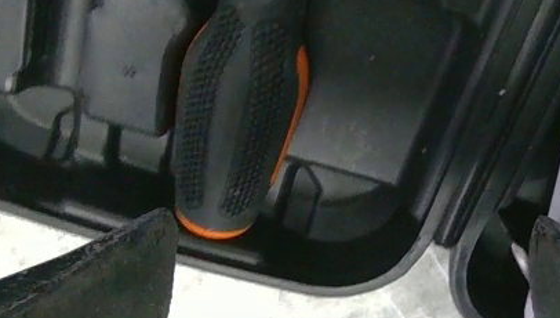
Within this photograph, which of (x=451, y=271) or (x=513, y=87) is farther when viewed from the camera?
(x=451, y=271)

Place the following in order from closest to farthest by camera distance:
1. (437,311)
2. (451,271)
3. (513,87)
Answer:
(513,87) → (451,271) → (437,311)

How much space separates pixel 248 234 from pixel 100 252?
0.066 meters

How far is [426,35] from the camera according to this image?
5.94 inches

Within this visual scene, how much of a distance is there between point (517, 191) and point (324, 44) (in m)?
0.065

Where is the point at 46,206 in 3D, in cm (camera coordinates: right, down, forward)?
(-6.2, 1.3, 17.4)

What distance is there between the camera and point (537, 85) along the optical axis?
13.8 cm

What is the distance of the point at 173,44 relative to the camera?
0.501 ft

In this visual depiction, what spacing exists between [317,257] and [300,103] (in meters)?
0.051

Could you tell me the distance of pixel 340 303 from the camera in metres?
0.217

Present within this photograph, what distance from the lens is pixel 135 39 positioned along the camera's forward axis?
154 millimetres

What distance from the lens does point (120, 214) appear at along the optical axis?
0.176 m

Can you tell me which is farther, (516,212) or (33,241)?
(33,241)

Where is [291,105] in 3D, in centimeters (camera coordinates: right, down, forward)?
(0.3, -1.3, 15.0)

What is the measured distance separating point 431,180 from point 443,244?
0.059 feet

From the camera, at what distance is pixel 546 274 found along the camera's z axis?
126mm

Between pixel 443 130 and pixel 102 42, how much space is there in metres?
0.089

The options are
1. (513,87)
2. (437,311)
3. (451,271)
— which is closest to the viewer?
(513,87)

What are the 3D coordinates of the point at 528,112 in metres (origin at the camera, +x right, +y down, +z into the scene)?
(0.062, -0.012, 0.142)

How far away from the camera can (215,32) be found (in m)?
0.145

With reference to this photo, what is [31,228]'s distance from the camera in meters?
0.215

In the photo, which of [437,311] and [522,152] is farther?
[437,311]

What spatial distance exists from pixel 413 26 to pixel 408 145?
3.4cm
